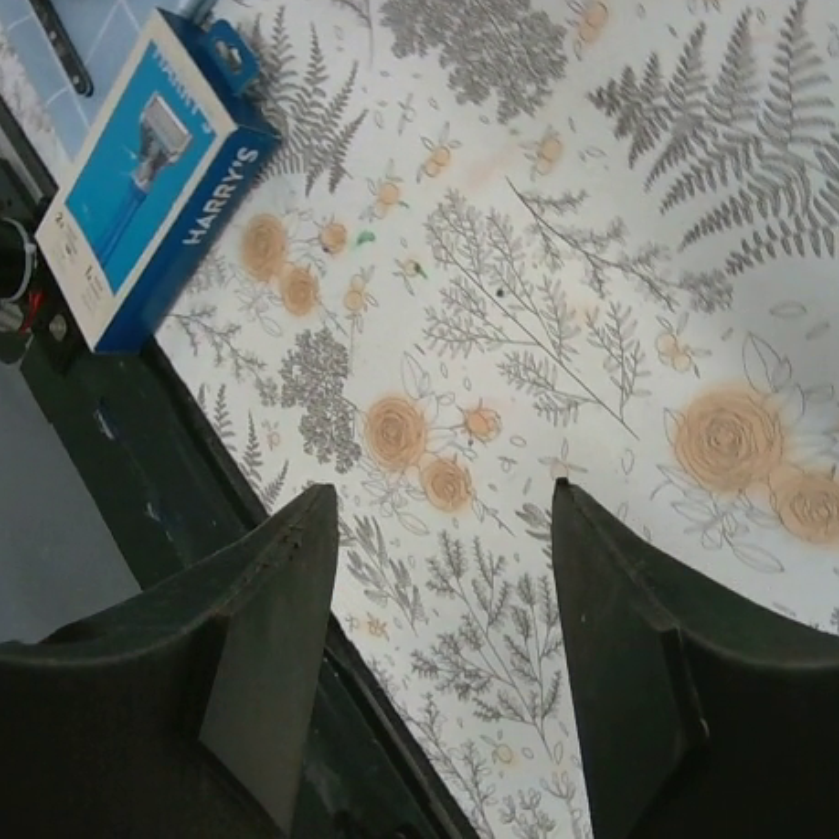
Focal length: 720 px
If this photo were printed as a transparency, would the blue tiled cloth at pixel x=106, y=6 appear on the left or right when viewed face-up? Left.
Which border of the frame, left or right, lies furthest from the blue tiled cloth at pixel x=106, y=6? Right.
